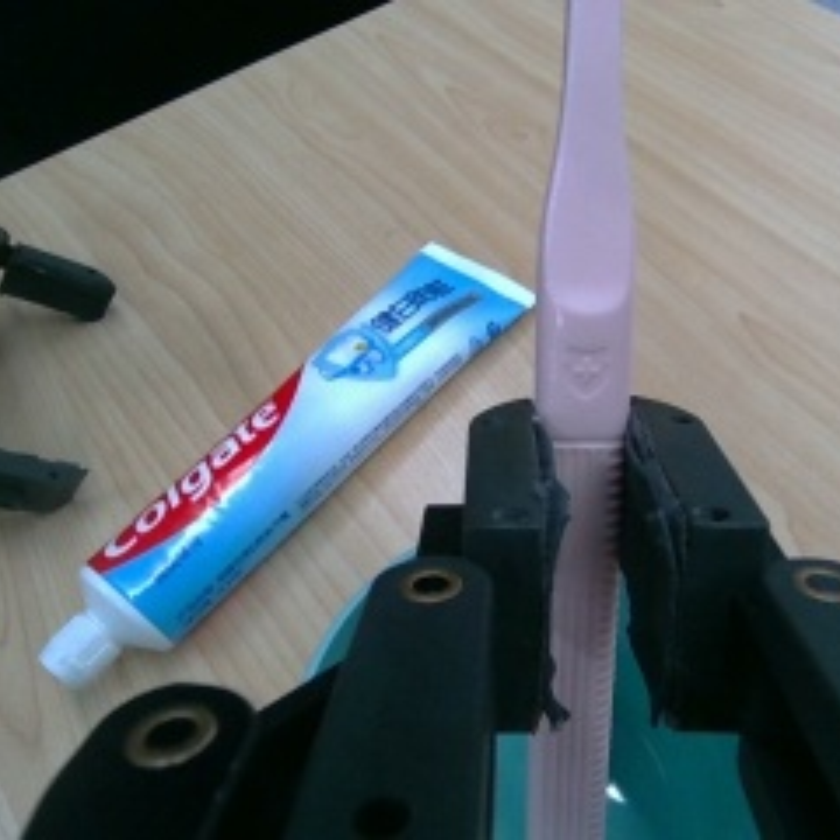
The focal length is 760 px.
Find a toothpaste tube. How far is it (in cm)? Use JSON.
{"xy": [201, 533], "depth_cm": 23.9}
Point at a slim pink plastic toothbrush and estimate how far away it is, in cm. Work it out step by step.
Location: (582, 313)
Opposite edges: (540, 418), (624, 421)
Size in the image = √((624 - 540)² + (421 - 418)²) = 84 px
Real size ≈ 1.1 cm
Distance = focal length × real size / size in the image = 760 × 1.1 / 84 = 10.0 cm
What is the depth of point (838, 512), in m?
0.259
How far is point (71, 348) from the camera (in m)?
0.330
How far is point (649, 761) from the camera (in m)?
0.207
